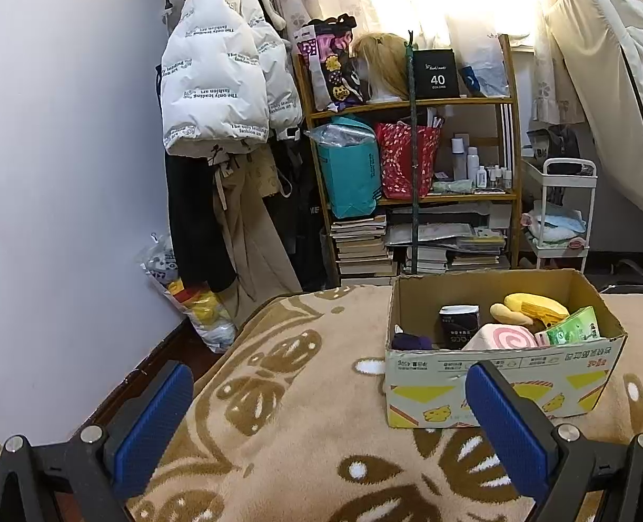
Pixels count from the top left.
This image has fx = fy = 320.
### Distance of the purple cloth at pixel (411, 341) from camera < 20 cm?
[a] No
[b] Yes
a

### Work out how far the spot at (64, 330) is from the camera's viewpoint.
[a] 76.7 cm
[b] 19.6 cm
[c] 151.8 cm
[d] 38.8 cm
a

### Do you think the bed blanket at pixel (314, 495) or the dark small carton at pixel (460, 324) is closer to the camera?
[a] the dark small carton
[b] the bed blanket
b

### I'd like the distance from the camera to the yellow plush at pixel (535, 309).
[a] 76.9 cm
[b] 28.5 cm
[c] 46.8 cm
b

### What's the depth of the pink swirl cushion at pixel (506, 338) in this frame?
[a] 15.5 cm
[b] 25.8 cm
b

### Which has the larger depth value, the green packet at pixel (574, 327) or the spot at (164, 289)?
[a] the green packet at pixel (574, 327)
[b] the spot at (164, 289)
b

